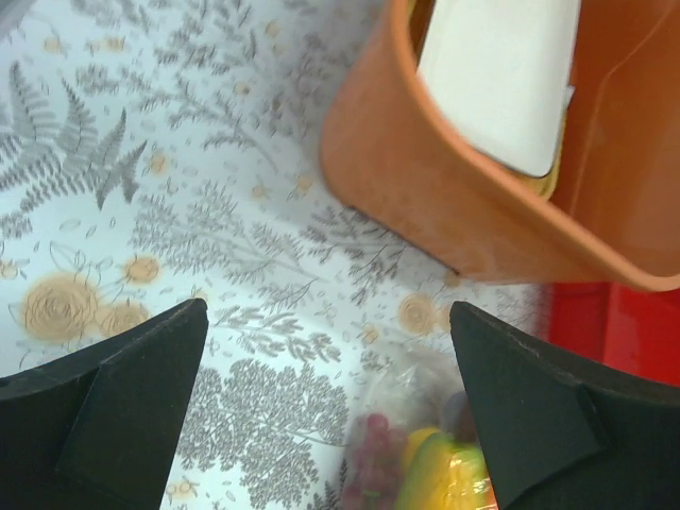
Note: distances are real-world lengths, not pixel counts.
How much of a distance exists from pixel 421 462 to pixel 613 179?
11.65 inches

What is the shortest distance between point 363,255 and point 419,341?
0.093 metres

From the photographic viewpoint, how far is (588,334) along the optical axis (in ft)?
1.268

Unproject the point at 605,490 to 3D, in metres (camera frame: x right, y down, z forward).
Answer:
(0.045, 0.038, 0.068)

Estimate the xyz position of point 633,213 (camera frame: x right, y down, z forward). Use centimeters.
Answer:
(24.3, -3.7, 33.1)

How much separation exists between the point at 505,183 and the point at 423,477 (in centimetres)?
19.3

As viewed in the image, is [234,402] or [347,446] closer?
[234,402]

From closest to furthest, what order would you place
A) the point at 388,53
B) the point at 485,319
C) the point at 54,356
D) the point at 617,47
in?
the point at 485,319 < the point at 388,53 < the point at 54,356 < the point at 617,47

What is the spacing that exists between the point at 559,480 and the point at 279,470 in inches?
10.76

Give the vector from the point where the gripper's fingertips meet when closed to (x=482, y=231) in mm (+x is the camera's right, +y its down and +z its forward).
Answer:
(105, -37, 135)

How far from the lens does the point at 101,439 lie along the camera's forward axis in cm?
8.2

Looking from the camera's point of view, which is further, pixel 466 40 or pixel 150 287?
pixel 466 40

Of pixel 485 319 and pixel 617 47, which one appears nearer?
pixel 485 319

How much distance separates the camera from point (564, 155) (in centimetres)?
42.3

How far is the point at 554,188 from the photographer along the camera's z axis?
416mm

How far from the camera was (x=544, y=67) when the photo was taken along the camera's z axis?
1.228ft

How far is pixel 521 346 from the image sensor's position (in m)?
0.096

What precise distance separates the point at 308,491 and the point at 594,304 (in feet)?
1.004

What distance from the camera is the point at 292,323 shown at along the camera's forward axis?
333 mm

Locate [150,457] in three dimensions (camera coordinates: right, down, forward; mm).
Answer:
(-46, 50, 104)

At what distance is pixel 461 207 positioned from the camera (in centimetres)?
26.8

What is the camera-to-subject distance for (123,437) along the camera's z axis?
0.299ft

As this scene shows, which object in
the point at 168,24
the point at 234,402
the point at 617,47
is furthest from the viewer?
the point at 617,47

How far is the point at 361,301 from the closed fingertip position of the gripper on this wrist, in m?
0.213

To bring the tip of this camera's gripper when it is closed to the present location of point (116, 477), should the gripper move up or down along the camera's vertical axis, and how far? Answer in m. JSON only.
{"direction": "down", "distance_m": 0.029}

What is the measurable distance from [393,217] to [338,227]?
0.180 ft

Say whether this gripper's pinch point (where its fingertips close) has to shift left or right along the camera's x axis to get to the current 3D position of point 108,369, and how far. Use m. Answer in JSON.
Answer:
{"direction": "left", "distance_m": 0.044}
